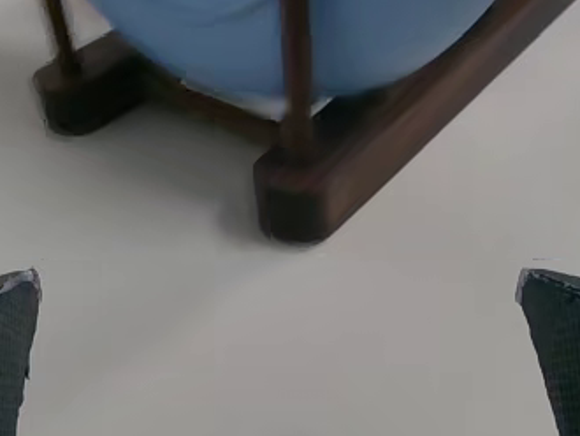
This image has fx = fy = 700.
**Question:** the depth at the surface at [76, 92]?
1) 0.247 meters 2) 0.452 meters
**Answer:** 1) 0.247 meters

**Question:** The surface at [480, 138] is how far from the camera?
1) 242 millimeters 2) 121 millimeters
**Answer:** 1) 242 millimeters

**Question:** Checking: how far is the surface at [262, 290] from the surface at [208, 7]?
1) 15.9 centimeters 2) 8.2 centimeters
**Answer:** 2) 8.2 centimeters

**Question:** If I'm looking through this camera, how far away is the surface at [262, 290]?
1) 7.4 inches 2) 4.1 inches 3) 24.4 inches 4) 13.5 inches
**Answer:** 1) 7.4 inches

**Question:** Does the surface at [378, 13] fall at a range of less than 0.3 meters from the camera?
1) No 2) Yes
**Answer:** 2) Yes

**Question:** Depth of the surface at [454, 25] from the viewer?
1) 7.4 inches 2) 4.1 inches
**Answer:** 1) 7.4 inches

